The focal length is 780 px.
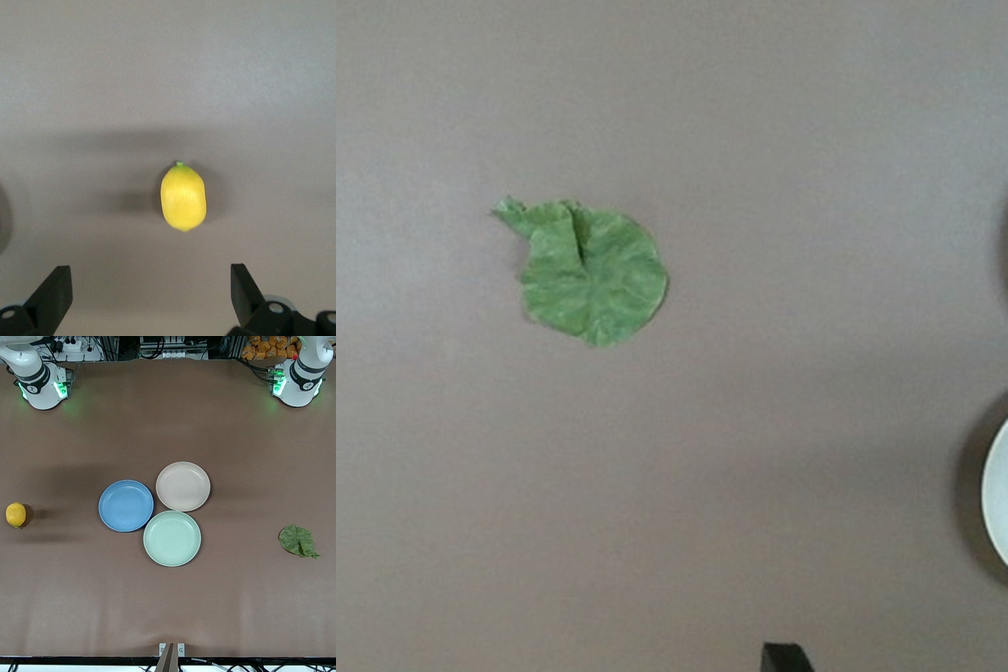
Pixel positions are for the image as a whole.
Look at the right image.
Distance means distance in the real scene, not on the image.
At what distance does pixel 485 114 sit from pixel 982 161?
15.50 inches

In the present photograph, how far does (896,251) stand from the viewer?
65.1 centimetres

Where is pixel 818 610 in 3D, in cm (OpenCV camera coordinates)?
(12.3, 23.4, 66.5)

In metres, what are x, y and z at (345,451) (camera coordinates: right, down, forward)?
(-0.274, 0.097, 0.624)

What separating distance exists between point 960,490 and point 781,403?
0.167m

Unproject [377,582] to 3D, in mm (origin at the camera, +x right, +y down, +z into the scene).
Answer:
(-252, 211, 632)

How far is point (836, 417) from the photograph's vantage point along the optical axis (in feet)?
2.151

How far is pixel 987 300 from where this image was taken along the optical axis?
0.660 metres

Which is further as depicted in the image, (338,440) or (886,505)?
(886,505)

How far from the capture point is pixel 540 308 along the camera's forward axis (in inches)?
24.69

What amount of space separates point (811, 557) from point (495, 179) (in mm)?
407

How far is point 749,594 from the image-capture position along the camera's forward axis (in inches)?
25.94

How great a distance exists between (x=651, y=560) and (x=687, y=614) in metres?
0.057

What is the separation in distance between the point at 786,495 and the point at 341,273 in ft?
1.346

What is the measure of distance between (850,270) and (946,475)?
18.9 centimetres

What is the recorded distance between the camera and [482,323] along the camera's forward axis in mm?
627

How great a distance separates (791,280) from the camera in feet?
2.118

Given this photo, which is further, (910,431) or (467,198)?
(910,431)

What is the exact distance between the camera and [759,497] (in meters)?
0.655

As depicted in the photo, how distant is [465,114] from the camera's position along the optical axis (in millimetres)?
616
